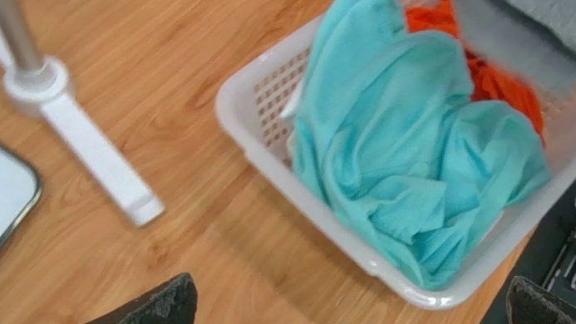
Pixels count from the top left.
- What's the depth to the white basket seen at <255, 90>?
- 47.2 cm
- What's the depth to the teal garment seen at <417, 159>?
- 45.9 cm
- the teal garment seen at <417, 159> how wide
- 22.1 cm
